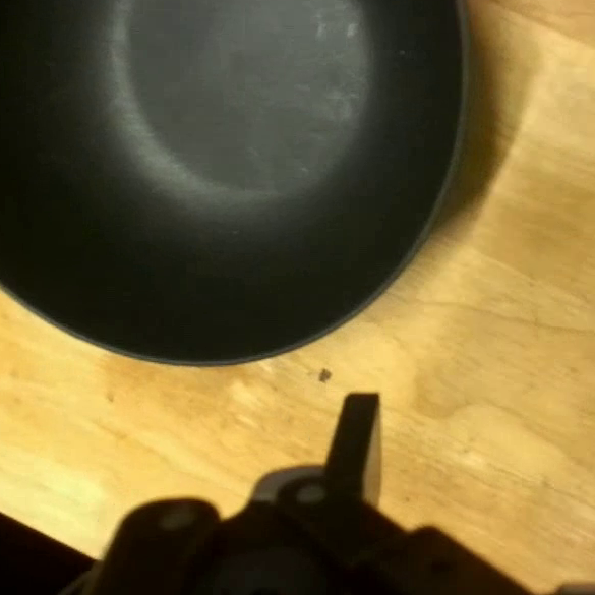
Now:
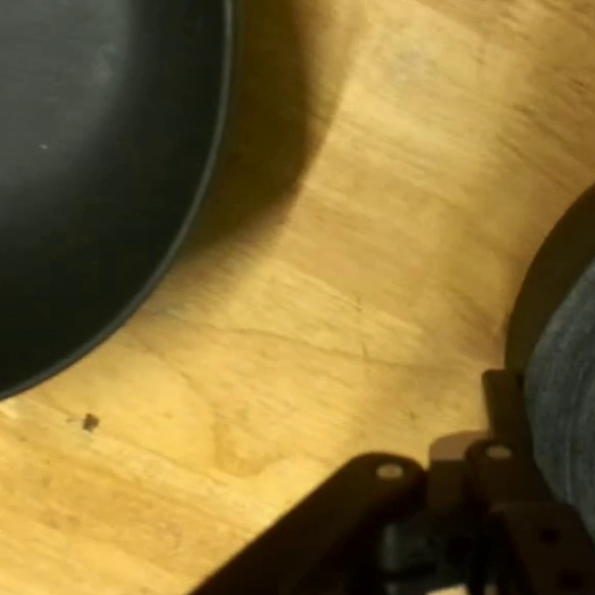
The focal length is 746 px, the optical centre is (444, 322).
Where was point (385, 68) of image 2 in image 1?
[557, 97]
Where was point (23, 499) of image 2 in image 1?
[274, 435]
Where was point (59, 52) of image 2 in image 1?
[316, 99]
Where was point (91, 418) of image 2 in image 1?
[325, 372]
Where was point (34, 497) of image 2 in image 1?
[281, 434]
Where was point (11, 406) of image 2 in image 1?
[268, 363]
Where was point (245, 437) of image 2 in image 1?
[440, 387]
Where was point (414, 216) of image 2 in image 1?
[578, 210]
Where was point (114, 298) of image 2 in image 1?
[373, 275]
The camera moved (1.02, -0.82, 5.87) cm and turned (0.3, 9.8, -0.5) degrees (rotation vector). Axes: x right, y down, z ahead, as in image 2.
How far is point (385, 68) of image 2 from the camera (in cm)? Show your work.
In image 1: (557, 97)
Lens distortion: small
With the camera's turn undone = (557, 97) rotated by (-0.3, -9.8, 0.5) degrees = (430, 104)
Parallax in x = 430 - 385 = 45 px
Pixels from centre = 430 - 444 = -14 px
Depth = (focal length · move right - pixels from centre · move ahead) / parallax = (746 · 1.02 - (-14) · 5.87) / 45 = (760.92 - (-82.18)) / 45 = 843.1 / 45 = 18.7 cm
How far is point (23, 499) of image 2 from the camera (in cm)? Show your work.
In image 1: (274, 435)
Lens distortion: small
With the camera's turn undone = (274, 435) rotated by (-0.3, -9.8, 0.5) degrees = (132, 443)
Parallax in x = 132 - 23 = 109 px
Pixels from centre = 132 - 444 = -312 px
Depth = (focal length · move right - pixels from centre · move ahead) / parallax = (746 · 1.02 - (-312) · 5.87) / 109 = (760.92 - (-1831.44)) / 109 = 2592.36 / 109 = 23.8 cm
